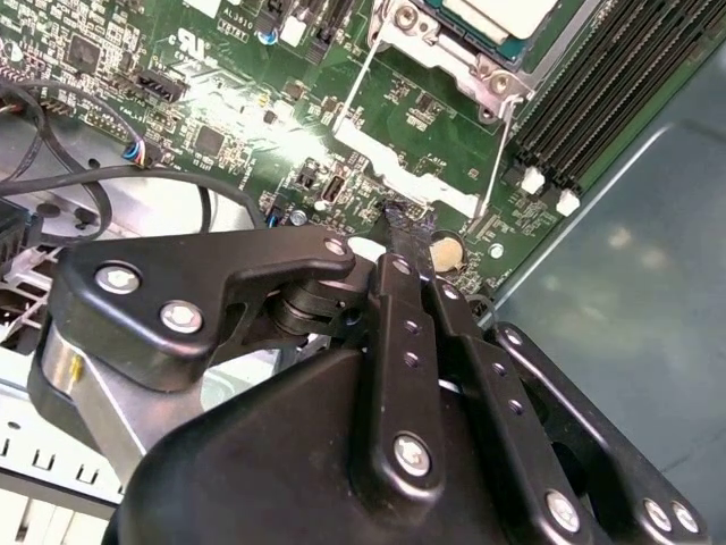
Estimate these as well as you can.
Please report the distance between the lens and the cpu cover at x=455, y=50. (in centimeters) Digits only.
17.6
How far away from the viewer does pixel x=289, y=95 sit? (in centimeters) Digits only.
19.2
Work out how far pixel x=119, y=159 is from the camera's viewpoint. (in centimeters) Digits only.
22.1
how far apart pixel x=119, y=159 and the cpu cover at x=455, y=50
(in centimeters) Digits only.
16.6
